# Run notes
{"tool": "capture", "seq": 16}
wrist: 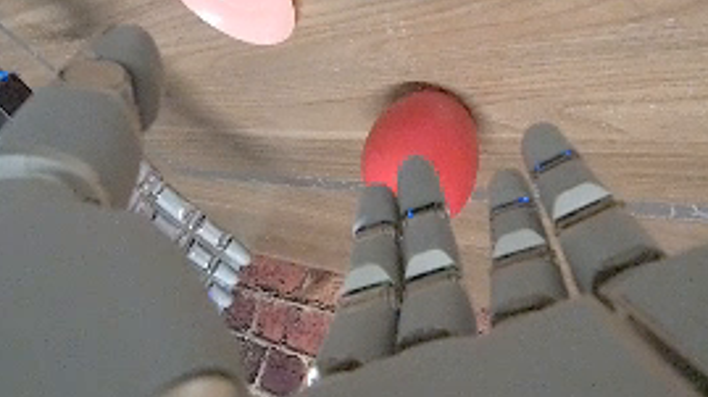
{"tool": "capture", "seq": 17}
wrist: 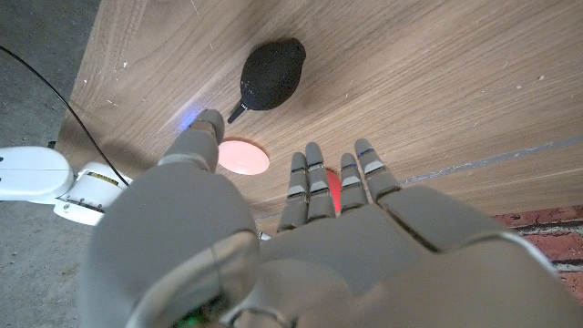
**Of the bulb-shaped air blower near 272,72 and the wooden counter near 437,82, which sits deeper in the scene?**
wooden counter

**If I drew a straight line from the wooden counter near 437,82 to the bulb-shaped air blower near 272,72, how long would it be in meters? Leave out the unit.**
0.187

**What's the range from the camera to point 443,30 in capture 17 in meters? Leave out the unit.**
0.186

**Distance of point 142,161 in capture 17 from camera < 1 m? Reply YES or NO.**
YES

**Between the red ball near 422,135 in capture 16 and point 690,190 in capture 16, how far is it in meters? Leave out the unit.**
0.166

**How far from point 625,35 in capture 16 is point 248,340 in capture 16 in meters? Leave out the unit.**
0.796

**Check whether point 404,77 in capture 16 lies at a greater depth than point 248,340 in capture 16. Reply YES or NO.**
NO

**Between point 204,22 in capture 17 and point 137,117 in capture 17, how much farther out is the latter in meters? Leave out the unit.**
0.120

